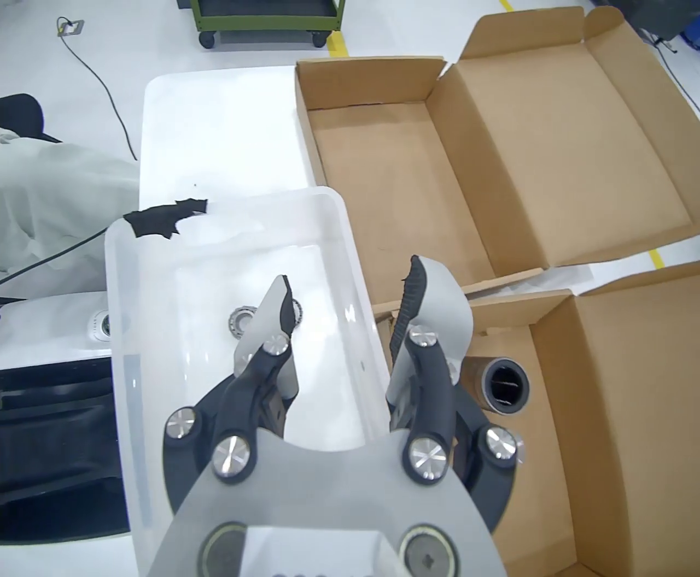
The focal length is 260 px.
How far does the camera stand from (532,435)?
0.277 m

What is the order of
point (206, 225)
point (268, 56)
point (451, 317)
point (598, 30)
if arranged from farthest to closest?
point (268, 56)
point (598, 30)
point (206, 225)
point (451, 317)

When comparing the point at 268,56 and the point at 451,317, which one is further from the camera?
the point at 268,56

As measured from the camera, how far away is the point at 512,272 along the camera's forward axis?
11.92 inches

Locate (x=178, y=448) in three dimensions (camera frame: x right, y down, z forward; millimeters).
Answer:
(-42, 45, 65)

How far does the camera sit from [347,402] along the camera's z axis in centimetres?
27.5

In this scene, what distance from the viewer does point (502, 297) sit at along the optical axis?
0.827 ft

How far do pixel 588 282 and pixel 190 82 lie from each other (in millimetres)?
630

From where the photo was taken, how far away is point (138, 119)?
982mm

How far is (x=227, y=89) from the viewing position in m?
0.364

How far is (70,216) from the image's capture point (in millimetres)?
376

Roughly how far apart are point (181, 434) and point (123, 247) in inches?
8.25

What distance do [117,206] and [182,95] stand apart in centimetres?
21.7

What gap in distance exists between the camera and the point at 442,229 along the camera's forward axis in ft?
1.105

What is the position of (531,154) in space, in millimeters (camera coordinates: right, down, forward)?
(226, -146, 296)

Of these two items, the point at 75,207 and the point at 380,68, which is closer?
the point at 380,68

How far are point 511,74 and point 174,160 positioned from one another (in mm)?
456

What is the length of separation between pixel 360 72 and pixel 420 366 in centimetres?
38.7

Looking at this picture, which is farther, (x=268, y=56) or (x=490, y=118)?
(x=268, y=56)

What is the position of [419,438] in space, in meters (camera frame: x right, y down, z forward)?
(0.018, 0.037, 0.059)

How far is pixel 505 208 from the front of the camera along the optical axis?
0.303m

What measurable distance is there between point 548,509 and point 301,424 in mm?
290

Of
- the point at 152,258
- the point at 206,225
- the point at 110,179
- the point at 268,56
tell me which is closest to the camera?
the point at 206,225
